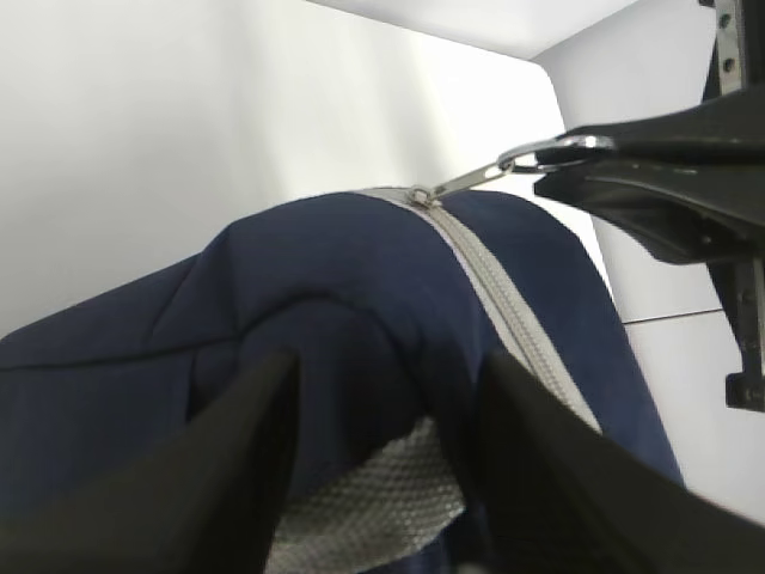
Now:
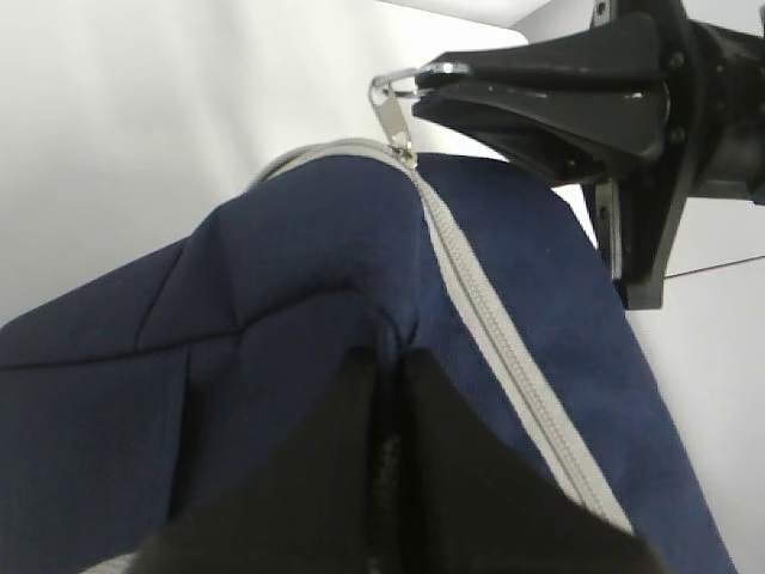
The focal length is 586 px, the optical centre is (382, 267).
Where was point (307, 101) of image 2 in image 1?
[331, 127]
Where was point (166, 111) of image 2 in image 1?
[196, 134]
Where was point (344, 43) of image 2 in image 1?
[370, 72]
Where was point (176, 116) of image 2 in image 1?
[204, 139]
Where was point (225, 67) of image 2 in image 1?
[254, 92]
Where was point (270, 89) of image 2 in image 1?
[296, 114]
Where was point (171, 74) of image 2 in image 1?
[202, 98]
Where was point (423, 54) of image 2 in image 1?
[446, 85]
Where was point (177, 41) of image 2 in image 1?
[209, 65]
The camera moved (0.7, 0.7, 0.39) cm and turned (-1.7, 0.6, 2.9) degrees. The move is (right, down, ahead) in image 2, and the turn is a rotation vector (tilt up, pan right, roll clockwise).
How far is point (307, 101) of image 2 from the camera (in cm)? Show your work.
In image 1: (331, 127)
Lens distortion: small
With the camera's turn undone = (331, 127) rotated by (1.7, -0.6, -2.9) degrees = (317, 111)
Parallax in x = 317 - 307 = 10 px
Pixels from centre = 317 - 382 = -65 px
Depth = (focal length * move right - pixels from centre * move ahead) / parallax = (586 * 0.7 - (-65) * 0.39) / 10 = (410.2 - (-25.35)) / 10 = 435.55 / 10 = 43.6 cm
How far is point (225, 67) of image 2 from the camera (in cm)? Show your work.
In image 1: (254, 92)
Lens distortion: small
With the camera's turn undone = (254, 92) rotated by (1.7, -0.6, -2.9) degrees = (237, 79)
Parallax in x = 237 - 225 = 12 px
Pixels from centre = 237 - 382 = -145 px
Depth = (focal length * move right - pixels from centre * move ahead) / parallax = (586 * 0.7 - (-145) * 0.39) / 12 = (410.2 - (-56.55)) / 12 = 466.75 / 12 = 38.9 cm
